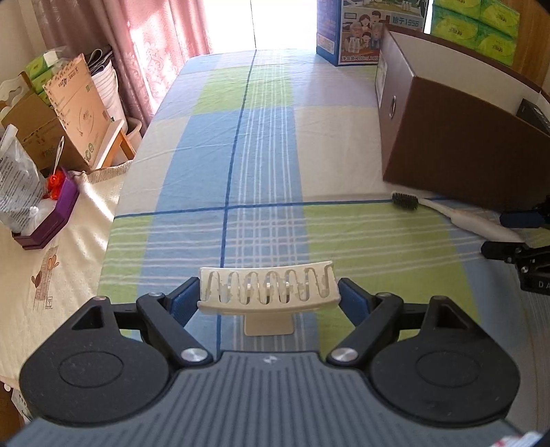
1. which one is more distant pixel x=359, y=349 or pixel x=294, y=21
A) pixel x=359, y=349 B) pixel x=294, y=21
B)
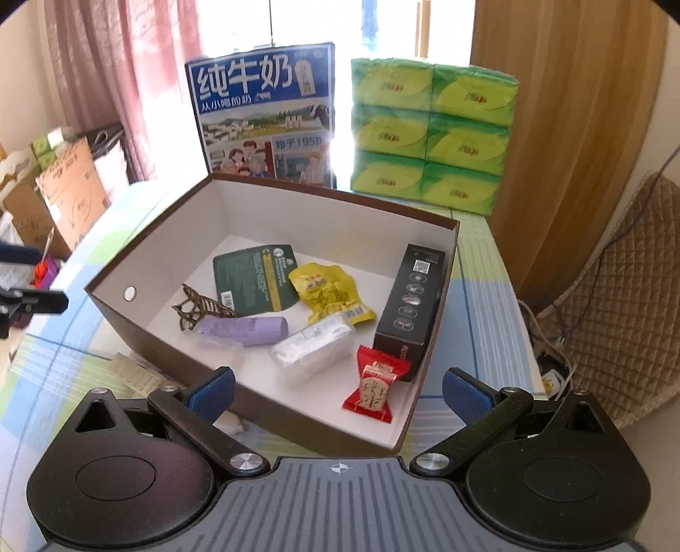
2. which one is more distant pixel x=188, y=108 or pixel x=239, y=327
A) pixel x=239, y=327 B) pixel x=188, y=108
B)
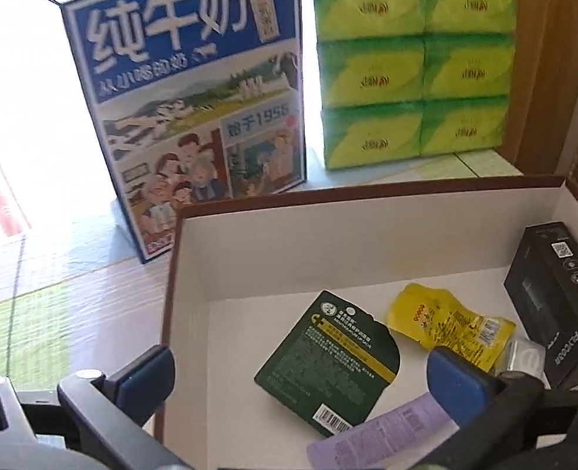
3. which one is more distant pixel x=262, y=76 or pixel x=84, y=32
A) pixel x=84, y=32 B) pixel x=262, y=76
B)
